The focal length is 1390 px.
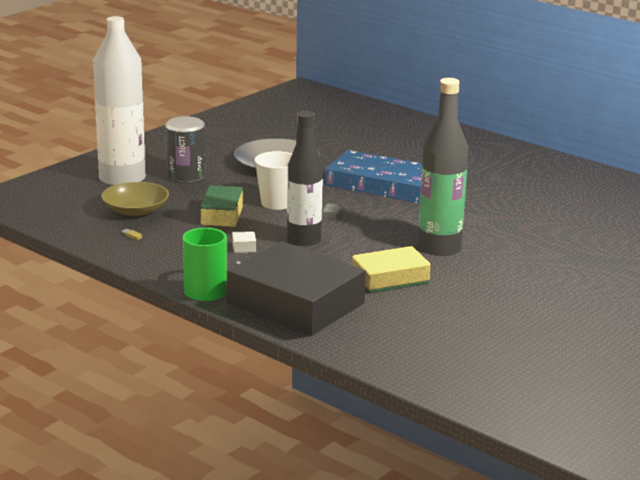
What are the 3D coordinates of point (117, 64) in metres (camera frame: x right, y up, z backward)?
(-0.369, 0.320, -2.531)

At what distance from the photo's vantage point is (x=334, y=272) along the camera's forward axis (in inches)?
85.63

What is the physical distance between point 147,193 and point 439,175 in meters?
0.574

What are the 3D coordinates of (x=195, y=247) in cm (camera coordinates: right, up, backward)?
(-19.5, -1.2, -217.1)

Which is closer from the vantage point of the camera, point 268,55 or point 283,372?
point 283,372

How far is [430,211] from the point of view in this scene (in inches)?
92.39

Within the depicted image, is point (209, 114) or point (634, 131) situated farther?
point (209, 114)

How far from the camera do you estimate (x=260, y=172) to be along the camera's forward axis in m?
2.513

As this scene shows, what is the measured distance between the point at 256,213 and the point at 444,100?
17.27 inches

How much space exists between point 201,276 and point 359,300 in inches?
9.94

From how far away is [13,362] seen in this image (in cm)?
369.1

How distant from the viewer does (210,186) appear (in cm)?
253.4

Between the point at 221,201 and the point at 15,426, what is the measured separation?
3.996 feet

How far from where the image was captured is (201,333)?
385.5 cm

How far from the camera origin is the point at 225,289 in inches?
87.70

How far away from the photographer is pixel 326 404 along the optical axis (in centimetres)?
353.1

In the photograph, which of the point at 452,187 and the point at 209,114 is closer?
the point at 452,187
